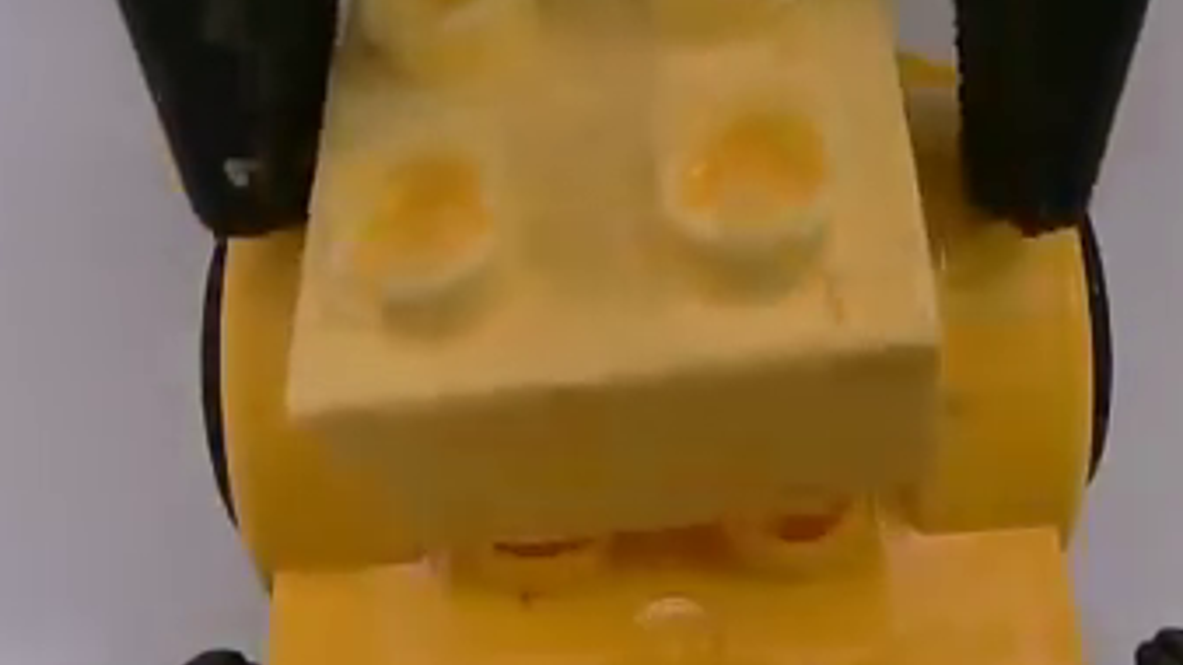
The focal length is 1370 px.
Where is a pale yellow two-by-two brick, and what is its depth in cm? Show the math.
Location: (610, 197)
Edges: (310, 248), (912, 158)
Apparent size = √((912 - 310)² + (248 - 158)²) = 609 px
Actual size ≈ 3.2 cm
Depth = focal length × actual size / apparent size = 1370 × 3.2 / 609 = 7.2 cm
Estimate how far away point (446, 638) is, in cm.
8.6
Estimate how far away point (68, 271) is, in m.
0.12
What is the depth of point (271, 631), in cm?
8.7
